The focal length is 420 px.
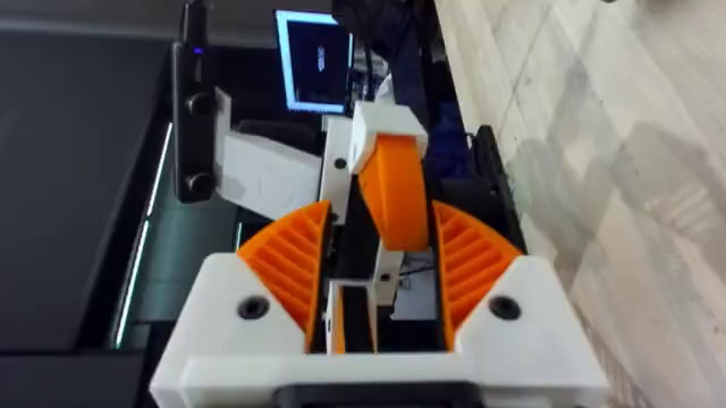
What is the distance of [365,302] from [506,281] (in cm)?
18.6

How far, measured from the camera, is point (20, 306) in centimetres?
206.7

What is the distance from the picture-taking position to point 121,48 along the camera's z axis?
9.312 ft

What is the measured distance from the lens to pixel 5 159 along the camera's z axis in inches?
94.54

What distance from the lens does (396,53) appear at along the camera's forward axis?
1.009 m

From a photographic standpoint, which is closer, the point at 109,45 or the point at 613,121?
the point at 613,121

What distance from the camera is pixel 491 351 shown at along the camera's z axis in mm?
100

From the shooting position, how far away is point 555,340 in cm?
10.4

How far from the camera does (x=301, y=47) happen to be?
177.3cm

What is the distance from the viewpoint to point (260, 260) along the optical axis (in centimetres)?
13.8

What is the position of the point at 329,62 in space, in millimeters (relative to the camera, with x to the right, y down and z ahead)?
(-168, -594, 1818)

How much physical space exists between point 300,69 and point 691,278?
1.834m

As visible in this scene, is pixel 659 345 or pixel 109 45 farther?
pixel 109 45

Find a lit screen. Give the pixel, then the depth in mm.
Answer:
[315,73], 1875 mm

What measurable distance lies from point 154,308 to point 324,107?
225.2cm

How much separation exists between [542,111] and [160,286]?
136.86 inches

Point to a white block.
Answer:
[385,126]

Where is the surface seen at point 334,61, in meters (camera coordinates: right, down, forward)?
(-0.147, -0.597, 1.813)

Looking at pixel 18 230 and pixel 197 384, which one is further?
pixel 18 230
